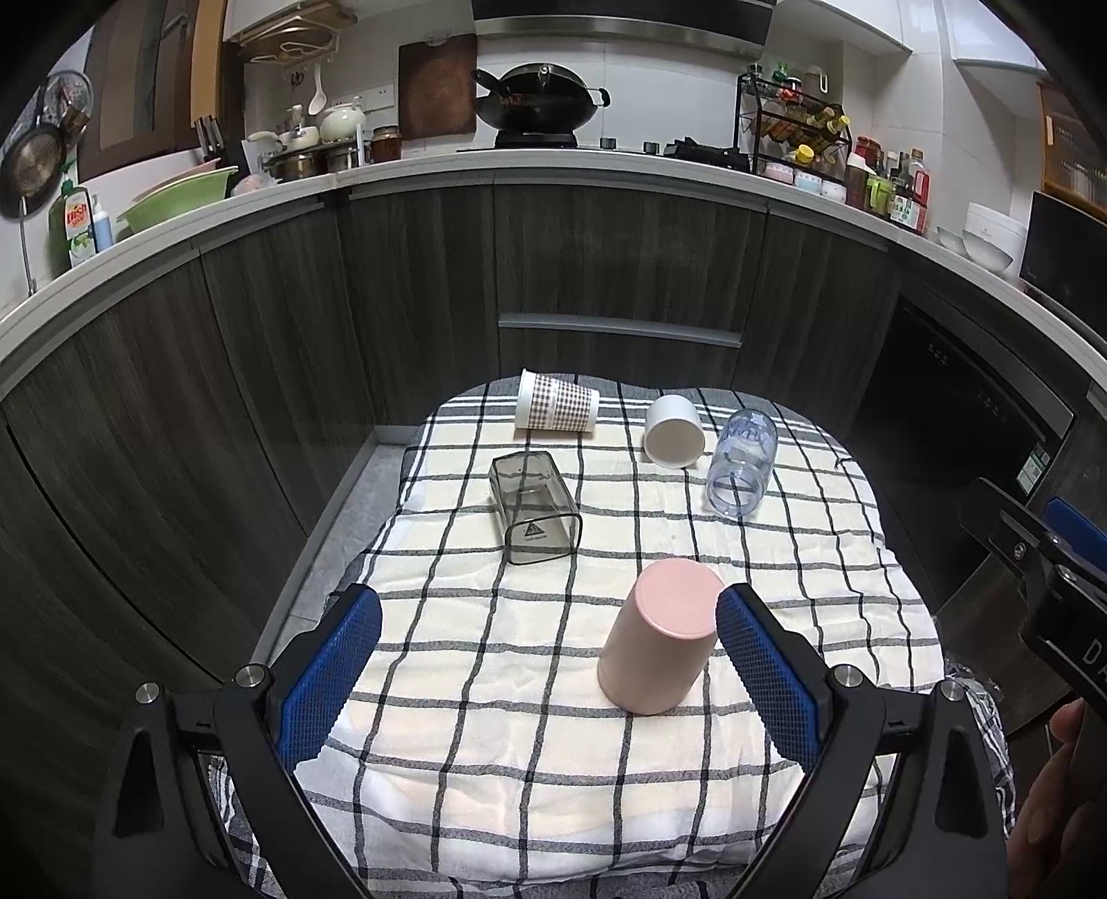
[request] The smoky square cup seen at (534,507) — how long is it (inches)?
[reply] About 4.1 in.
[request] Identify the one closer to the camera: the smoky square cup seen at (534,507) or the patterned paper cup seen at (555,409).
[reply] The smoky square cup.
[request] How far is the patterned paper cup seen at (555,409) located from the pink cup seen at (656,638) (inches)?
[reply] About 12.5 in.
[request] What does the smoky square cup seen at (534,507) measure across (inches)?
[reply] About 2.5 in.
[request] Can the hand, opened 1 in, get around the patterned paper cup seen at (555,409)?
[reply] No.
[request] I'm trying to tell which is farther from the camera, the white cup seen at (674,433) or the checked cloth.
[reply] The white cup.
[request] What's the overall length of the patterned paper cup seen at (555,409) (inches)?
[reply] About 3.7 in.
